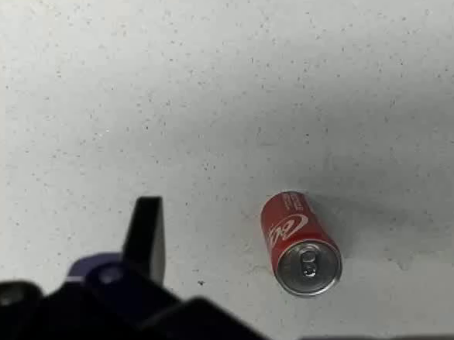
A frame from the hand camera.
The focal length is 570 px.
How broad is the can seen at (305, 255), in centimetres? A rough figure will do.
approximately 5 cm
